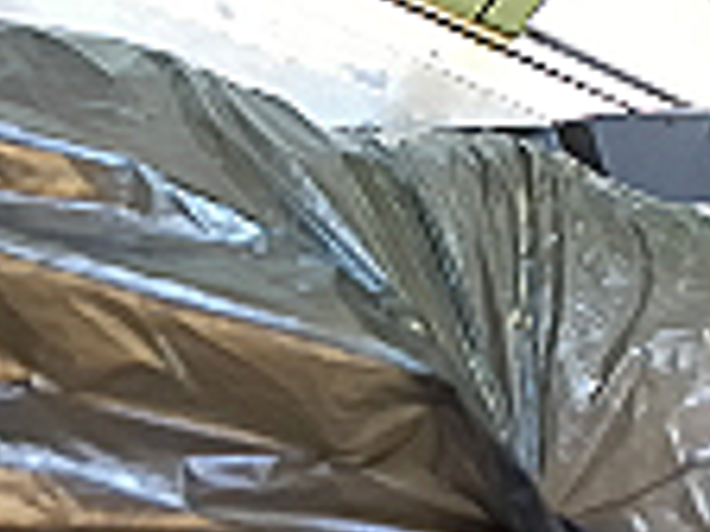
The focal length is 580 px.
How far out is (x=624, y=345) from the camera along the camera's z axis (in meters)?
0.13

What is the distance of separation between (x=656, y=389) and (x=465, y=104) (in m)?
0.84

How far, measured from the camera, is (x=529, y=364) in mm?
126

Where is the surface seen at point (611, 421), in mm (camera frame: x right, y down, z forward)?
(57, 35, 123)

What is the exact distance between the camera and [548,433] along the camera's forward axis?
4.72 inches

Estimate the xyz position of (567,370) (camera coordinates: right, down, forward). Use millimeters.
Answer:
(48, 24, 127)

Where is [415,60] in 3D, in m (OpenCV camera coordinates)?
(0.095, -0.322, 0.896)

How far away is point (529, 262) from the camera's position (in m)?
0.14

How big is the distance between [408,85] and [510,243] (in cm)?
79.4

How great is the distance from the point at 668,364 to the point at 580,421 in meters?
0.03

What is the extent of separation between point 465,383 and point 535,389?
1.7cm

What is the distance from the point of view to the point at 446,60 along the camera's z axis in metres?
0.91

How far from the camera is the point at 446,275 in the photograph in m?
0.14

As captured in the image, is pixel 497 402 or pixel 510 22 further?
pixel 510 22

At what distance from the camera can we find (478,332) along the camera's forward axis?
0.13 meters

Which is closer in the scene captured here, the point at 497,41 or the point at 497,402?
the point at 497,402

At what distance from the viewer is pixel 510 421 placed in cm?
12.0

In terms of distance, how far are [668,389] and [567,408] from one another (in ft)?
0.10

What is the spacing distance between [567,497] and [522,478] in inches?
0.49

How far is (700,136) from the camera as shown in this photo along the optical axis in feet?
2.02
